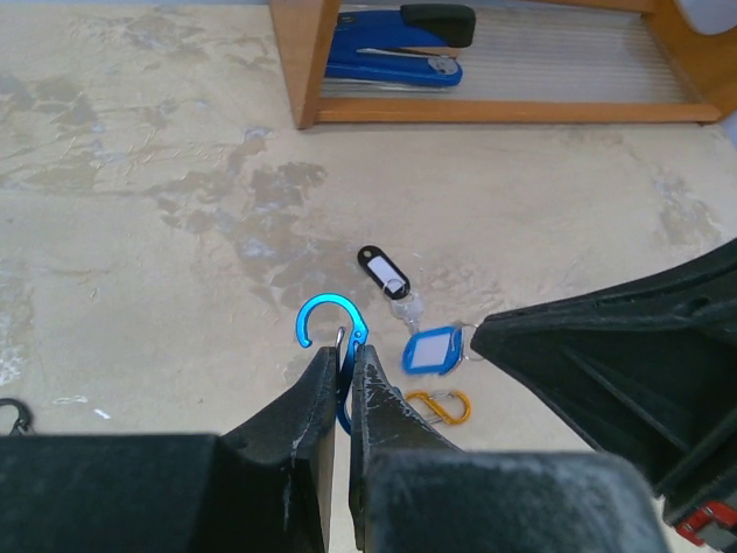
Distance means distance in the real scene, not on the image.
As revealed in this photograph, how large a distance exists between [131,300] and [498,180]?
1.023 feet

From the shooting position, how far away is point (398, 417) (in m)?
0.09

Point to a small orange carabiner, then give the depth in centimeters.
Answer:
(441,405), 31.6 centimeters

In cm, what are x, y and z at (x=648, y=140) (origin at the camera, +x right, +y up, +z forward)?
(30.7, 14.9, 48.9)

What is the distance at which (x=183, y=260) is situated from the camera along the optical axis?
0.31 metres

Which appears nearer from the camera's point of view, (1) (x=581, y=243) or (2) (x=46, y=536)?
(2) (x=46, y=536)

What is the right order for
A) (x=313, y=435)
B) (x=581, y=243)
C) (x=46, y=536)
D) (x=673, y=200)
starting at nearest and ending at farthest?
(x=46, y=536) → (x=313, y=435) → (x=581, y=243) → (x=673, y=200)

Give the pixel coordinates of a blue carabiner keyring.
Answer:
(323, 327)

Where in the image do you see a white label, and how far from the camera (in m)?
(383, 272), 0.339 m

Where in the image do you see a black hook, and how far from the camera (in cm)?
(26, 413), 24.9 cm

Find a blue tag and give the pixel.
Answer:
(434, 349)

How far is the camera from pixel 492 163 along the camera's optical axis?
41.5cm

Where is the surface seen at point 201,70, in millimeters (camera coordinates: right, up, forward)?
(-137, 168, 370)

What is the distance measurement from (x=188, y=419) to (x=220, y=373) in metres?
0.03

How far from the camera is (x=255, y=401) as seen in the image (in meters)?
0.28

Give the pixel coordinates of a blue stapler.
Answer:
(391, 61)

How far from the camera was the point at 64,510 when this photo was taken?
0.03m

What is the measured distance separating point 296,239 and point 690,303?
0.840 ft

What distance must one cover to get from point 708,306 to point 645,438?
0.06 metres

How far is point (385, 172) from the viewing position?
1.245ft

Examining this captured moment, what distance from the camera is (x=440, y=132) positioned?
1.354ft

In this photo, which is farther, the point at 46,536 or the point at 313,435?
the point at 313,435

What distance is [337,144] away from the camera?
1.237 ft
